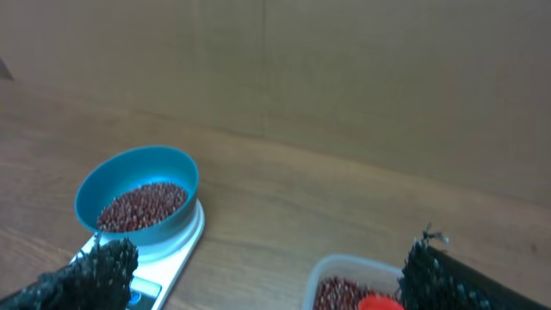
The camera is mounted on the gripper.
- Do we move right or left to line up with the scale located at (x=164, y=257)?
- My answer: left.
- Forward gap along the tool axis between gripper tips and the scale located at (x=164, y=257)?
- The scale located at (x=164, y=257) is 22.9 cm ahead.
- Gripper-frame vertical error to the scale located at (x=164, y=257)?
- Move the gripper 22.9 cm down.
